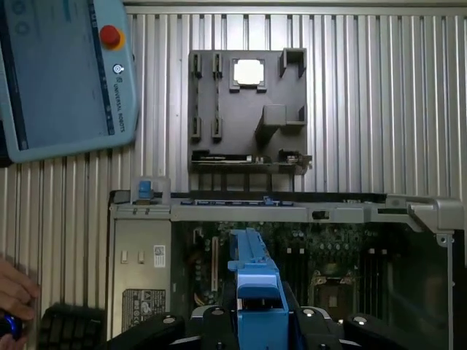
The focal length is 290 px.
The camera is 49.9 cm above the tabletop.
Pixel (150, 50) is 0.0 cm above the tabletop.
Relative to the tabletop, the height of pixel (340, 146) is 0.0 cm.
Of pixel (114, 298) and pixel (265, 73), pixel (265, 73) is lower.
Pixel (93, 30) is 4.2 cm above the tabletop.
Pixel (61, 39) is 3.6 cm above the tabletop.
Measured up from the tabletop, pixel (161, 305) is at 16.2 cm.
